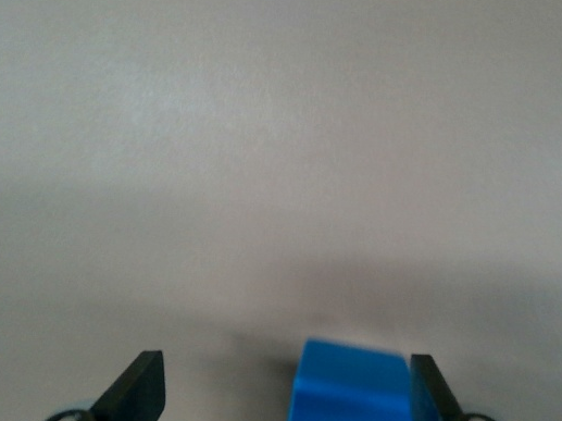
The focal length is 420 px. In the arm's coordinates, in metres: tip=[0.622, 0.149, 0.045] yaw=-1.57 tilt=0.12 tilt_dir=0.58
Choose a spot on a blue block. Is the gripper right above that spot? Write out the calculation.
Blue block: pixel (350, 405)
Spot straight below the gripper: (302, 330)
Offset right in the picture: about 0.023 m
Offset up in the picture: about -0.016 m
Picture right, in the arm's axes = (cos(yaw), sin(yaw)) = (cos(-1.57), sin(-1.57)) = (0.001, -1.000)
Picture up, in the arm's axes = (-sin(yaw), cos(yaw)) = (1.000, 0.001)
Move = offset right * picture right + offset up * picture up = 0.023 * (0.001, -1.000) + (-0.016) * (1.000, 0.001) = (-0.016, -0.023) m
Target = tip + move = (0.622, 0.149) + (-0.016, -0.023) = (0.606, 0.126) m
Distance to move = sqrt((-0.016)^2 + (-0.023)^2) = 0.028 m
Lined up (within 0.02 m)? 0.028 >= 0.02, so no
